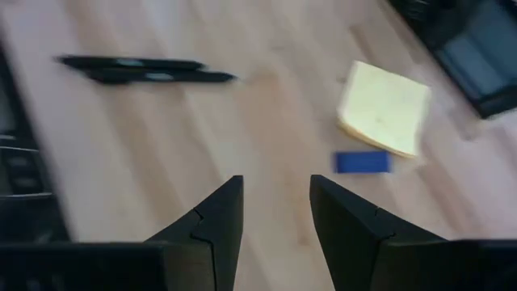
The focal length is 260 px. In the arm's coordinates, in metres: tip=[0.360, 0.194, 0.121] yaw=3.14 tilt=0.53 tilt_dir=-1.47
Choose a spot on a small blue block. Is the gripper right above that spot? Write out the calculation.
Small blue block: at (354, 162)
Going straight down, the gripper lands at: (276, 189)
Error right in the picture ≈ 0.069 m
Error up in the picture ≈ 0.024 m
Picture right, in the arm's axes = (cos(yaw), sin(yaw)) = (cos(3.14), sin(3.14)) = (-1.000, 0.002)
Picture up, in the arm's axes = (-sin(yaw), cos(yaw)) = (-0.002, -1.000)
Move = error right · picture right + error up · picture up = 0.069 · (-1.000, 0.002) + 0.024 · (-0.002, -1.000) = (-0.069, -0.024) m
Target = tip + move = (0.360, 0.194) + (-0.069, -0.024) = (0.291, 0.170) m
Distance to move = √((-0.069)² + (-0.024)²) = 0.073 m
Lined up (within 0.02 m)? 0.073 ≥ 0.02, so no
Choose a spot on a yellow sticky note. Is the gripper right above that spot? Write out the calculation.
Yellow sticky note: at (383, 107)
Going straight down, the gripper lands at: (276, 189)
Error right in the picture ≈ 0.102 m
Error up in the picture ≈ 0.076 m
Picture right, in the arm's axes = (cos(yaw), sin(yaw)) = (cos(3.14), sin(3.14)) = (-1.000, 0.002)
Picture up, in the arm's axes = (-sin(yaw), cos(yaw)) = (-0.002, -1.000)
Move = error right · picture right + error up · picture up = 0.102 · (-1.000, 0.002) + 0.076 · (-0.002, -1.000) = (-0.102, -0.076) m
Target = tip + move = (0.360, 0.194) + (-0.102, -0.076) = (0.258, 0.118) m
Distance to move = √((-0.102)² + (-0.076)²) = 0.127 m
Lined up (within 0.02 m)? 0.127 ≥ 0.02, so no
